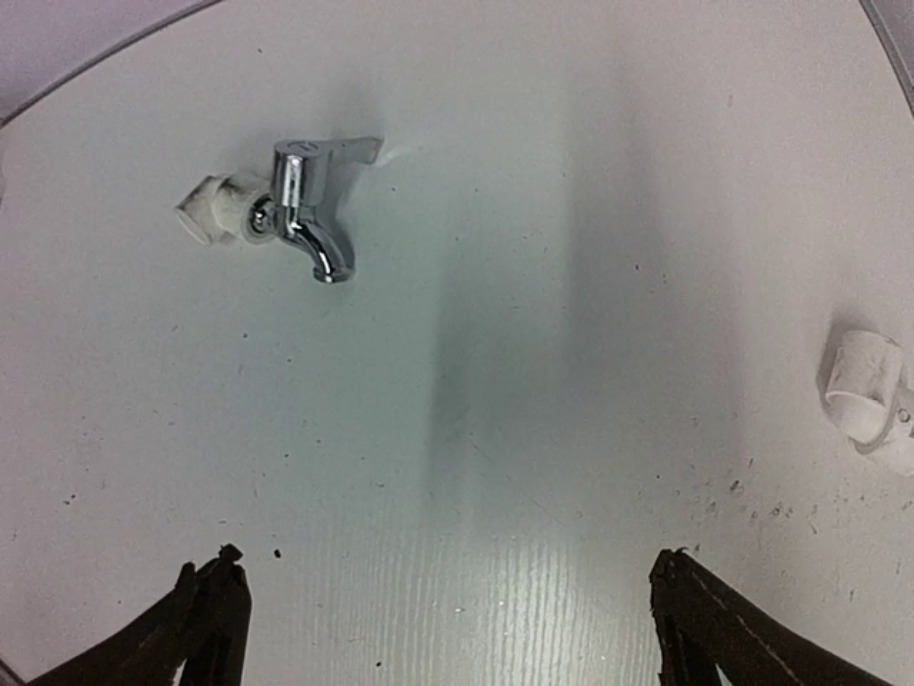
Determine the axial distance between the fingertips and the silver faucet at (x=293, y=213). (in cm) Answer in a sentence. Ignoring sideways offset, the silver faucet at (x=293, y=213) is ahead of the fingertips along the approach axis by 19 cm.
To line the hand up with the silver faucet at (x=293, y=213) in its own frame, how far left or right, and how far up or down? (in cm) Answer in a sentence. To center the silver faucet at (x=293, y=213) on the tool axis, the gripper moves 8 cm to the left and 4 cm up.
